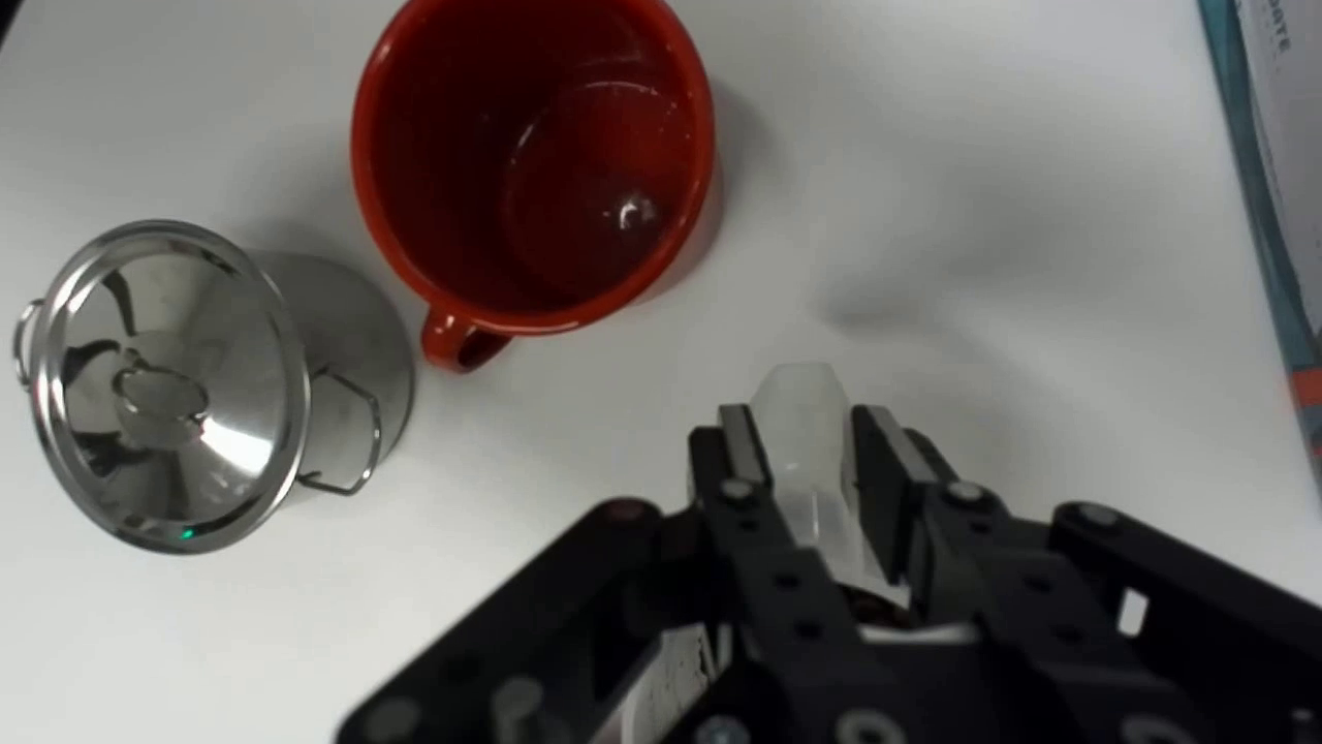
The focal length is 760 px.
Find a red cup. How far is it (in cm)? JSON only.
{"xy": [534, 127], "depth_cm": 26.4}
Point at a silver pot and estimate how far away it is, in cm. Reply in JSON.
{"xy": [213, 358], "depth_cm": 22.4}
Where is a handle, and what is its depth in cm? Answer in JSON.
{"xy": [461, 347], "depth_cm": 21.5}
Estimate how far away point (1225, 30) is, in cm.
21.8
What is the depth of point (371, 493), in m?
0.294
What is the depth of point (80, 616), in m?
0.329
